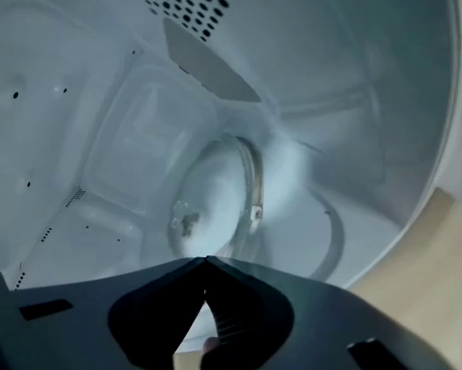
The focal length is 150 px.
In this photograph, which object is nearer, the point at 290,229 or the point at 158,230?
the point at 290,229

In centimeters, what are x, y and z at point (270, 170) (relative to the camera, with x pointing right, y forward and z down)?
(3.6, 13.8, -1.3)

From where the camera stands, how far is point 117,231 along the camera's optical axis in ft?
0.806

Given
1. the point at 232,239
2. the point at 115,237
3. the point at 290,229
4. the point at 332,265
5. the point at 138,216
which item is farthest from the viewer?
the point at 138,216

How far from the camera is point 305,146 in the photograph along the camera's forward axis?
10.1 cm

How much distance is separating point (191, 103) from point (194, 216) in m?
0.178

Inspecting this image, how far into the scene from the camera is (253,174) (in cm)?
14.6

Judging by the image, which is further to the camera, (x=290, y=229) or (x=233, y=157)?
(x=233, y=157)

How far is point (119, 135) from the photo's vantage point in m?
0.210

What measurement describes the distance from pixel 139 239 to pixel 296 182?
1.003 ft

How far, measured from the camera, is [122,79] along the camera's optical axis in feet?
0.520

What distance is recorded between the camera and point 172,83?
0.645ft

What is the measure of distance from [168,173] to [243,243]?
0.703ft

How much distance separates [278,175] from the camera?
0.424 ft

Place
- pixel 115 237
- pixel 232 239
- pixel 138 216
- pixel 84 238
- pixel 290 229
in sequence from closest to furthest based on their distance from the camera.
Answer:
pixel 290 229 → pixel 232 239 → pixel 84 238 → pixel 115 237 → pixel 138 216

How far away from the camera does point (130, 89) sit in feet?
0.593

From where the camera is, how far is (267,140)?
0.143 metres

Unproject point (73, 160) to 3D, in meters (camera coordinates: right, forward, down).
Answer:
(-0.242, 0.159, -0.039)

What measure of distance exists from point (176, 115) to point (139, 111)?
0.063m

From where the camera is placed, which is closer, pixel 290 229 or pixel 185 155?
pixel 290 229

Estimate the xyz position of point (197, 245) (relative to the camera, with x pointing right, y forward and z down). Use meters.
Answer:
(-0.038, 0.170, 0.073)

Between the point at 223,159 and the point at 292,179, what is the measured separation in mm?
108

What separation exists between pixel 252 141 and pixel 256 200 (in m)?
0.073
